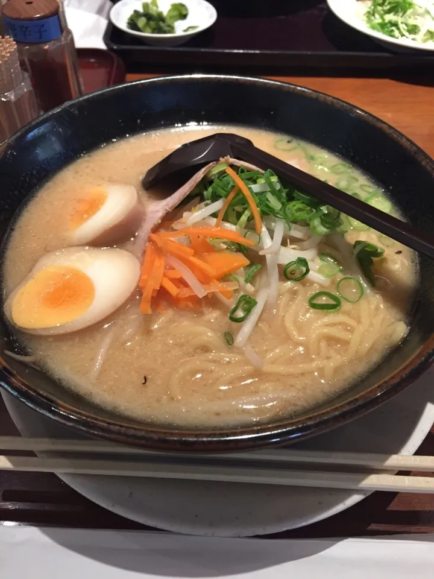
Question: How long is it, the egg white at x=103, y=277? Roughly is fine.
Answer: approximately 55 millimetres

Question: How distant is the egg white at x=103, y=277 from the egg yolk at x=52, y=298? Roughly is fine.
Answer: approximately 20 millimetres

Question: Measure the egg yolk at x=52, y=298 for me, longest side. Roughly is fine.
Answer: approximately 32 millimetres

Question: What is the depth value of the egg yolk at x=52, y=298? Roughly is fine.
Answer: approximately 245 millimetres

